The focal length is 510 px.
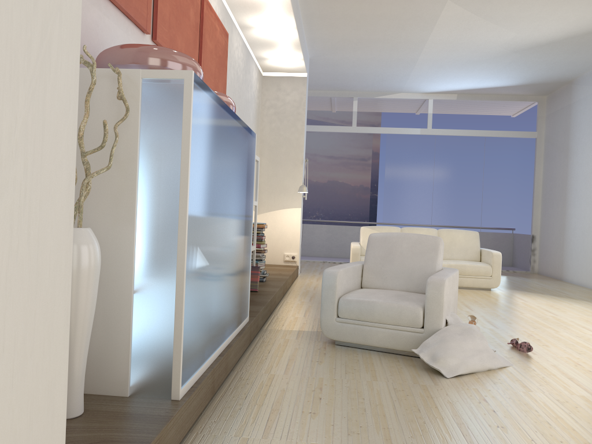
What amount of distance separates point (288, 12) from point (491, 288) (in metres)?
4.88

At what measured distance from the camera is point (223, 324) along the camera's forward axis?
297cm

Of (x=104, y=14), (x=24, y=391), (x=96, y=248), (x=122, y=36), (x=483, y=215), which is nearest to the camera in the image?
(x=24, y=391)

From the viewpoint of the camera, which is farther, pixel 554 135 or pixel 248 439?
pixel 554 135

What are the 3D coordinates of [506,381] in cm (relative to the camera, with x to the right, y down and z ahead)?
(130, 99, 316)

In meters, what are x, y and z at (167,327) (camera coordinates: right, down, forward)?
(-0.54, 0.45, 2.18)

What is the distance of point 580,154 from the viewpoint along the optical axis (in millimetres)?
8737

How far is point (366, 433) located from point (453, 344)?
4.21 ft

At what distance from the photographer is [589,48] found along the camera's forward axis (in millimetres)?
7461

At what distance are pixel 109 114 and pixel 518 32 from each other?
21.2ft

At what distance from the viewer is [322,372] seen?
10.5ft

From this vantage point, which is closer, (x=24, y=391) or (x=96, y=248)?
(x=24, y=391)

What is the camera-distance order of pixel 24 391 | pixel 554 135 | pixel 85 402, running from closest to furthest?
pixel 24 391 < pixel 85 402 < pixel 554 135

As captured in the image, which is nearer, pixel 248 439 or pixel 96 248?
pixel 96 248

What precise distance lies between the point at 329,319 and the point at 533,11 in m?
4.86

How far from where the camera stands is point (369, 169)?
17635 millimetres

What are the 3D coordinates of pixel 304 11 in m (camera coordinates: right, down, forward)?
(0.11, -2.70, 6.58)

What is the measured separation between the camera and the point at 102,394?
2.20 m

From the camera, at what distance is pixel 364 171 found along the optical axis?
17.5 meters

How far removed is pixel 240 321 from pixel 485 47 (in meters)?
6.16

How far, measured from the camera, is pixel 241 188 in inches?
131

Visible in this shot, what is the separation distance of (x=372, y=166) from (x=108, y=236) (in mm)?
16607

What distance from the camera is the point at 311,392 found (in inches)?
111
